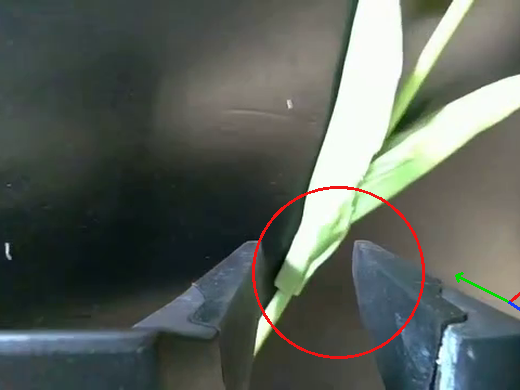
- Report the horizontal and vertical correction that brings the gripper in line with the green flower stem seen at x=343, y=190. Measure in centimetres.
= right: 0.9, up: 1.9
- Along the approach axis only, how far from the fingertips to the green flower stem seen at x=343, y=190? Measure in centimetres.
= 0.7
